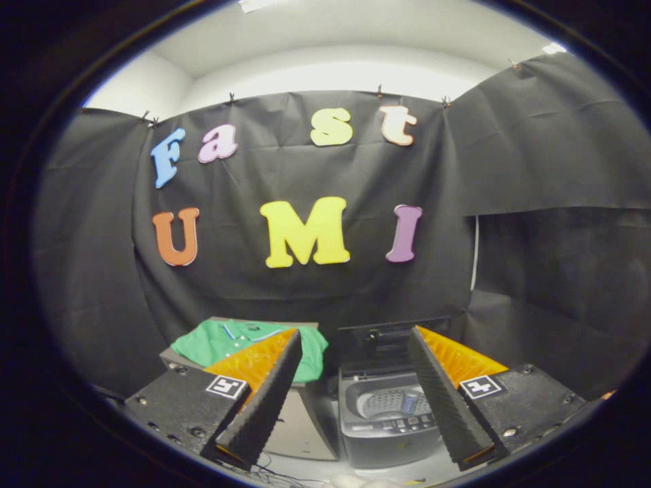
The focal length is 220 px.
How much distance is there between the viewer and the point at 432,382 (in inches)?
3.24

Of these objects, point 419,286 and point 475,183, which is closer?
point 475,183

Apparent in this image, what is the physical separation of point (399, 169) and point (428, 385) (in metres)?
0.965

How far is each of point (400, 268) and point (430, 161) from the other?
0.606 meters

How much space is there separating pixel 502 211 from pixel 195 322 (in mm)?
1548

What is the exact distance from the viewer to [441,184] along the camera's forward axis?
889 millimetres

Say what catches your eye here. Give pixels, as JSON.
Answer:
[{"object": "bright white ceiling", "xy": [339, 41]}, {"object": "small top-loading washing machine", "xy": [384, 420]}]

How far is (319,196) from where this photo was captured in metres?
0.878

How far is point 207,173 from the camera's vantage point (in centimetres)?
87.0

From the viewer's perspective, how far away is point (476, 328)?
78.4 cm

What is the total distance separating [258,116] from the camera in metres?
0.842

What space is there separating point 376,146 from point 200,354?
1.057 m

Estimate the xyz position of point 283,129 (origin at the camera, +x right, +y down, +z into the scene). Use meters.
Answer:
(-0.212, -0.594, 0.851)

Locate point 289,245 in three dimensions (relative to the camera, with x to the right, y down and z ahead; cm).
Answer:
(-14.6, 0.4, 88.6)

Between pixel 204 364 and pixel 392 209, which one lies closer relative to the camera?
pixel 204 364

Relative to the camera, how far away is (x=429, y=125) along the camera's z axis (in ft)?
2.812

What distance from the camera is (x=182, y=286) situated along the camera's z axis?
0.929m

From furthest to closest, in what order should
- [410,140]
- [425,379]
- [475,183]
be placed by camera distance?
1. [410,140]
2. [475,183]
3. [425,379]
